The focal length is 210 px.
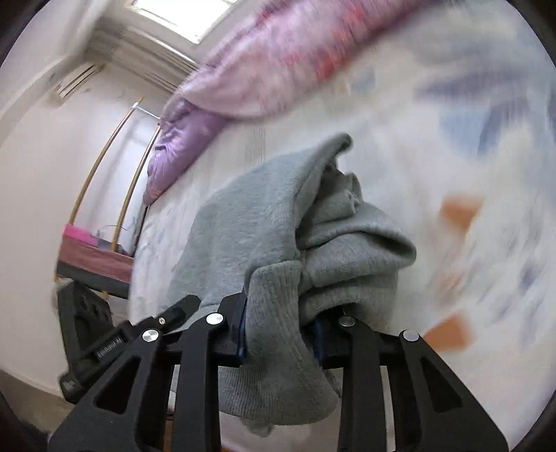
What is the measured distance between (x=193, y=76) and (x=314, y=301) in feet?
4.568

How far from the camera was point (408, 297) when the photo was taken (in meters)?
0.178

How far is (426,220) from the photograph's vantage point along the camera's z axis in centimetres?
18.7

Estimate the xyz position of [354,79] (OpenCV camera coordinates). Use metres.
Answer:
(0.152, -0.292, 0.332)

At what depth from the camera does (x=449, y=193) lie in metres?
0.172

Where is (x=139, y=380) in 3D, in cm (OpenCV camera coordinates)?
(-4.2, 4.6, 4.2)

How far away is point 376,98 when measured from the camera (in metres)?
0.283

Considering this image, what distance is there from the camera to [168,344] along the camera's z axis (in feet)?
0.214

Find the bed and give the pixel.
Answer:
(469, 167)

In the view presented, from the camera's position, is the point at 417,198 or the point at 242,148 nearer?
the point at 417,198

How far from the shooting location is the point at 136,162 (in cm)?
206.3

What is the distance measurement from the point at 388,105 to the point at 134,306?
1.179m

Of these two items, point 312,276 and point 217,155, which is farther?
point 217,155

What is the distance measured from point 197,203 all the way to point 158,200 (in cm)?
56.5

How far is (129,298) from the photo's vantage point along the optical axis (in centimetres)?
90.9

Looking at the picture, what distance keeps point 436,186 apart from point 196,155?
775 millimetres

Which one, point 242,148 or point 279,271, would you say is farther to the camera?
point 242,148

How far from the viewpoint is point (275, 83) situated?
0.423 m
